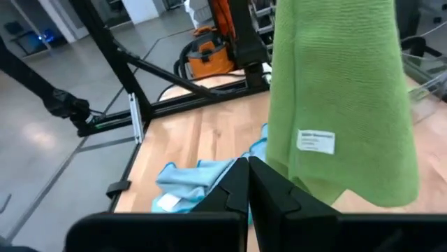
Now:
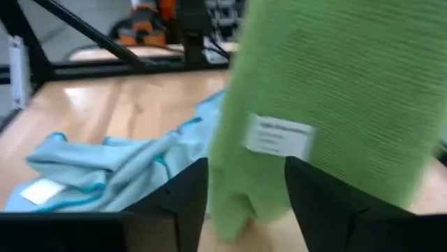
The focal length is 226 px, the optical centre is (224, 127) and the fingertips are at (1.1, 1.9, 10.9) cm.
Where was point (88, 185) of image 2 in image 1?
[194, 197]
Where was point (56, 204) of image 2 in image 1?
[177, 210]
